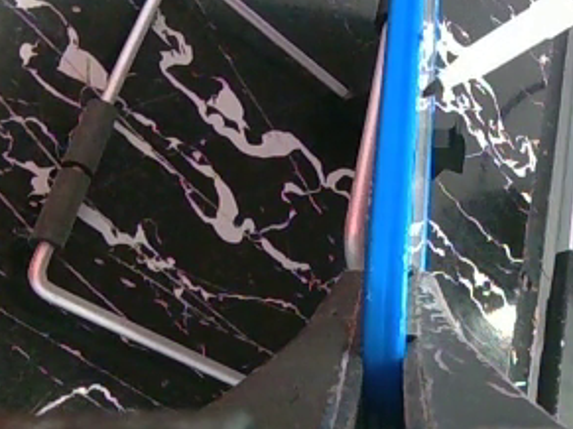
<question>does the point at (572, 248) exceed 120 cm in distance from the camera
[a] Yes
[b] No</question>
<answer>b</answer>
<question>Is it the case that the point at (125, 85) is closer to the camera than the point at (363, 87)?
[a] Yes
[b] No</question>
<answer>a</answer>
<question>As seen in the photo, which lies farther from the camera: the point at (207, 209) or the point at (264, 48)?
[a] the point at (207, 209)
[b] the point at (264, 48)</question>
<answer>b</answer>
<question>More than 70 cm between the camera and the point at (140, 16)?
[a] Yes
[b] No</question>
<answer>b</answer>
